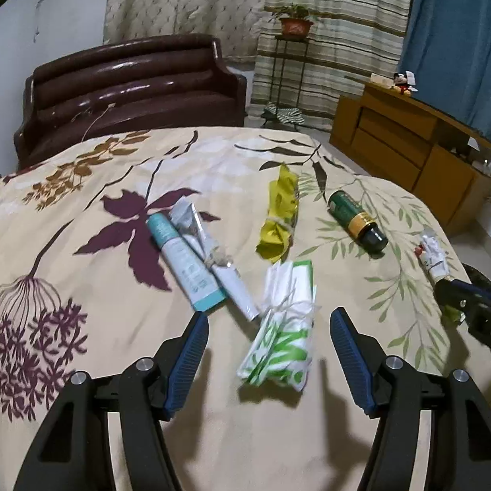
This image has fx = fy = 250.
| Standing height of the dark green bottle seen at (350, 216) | 2.0 centimetres. |
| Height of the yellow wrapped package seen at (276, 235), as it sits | 3.1 centimetres. |
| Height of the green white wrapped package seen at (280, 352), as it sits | 3.8 centimetres. |
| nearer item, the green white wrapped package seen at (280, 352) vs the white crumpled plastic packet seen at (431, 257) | The green white wrapped package. |
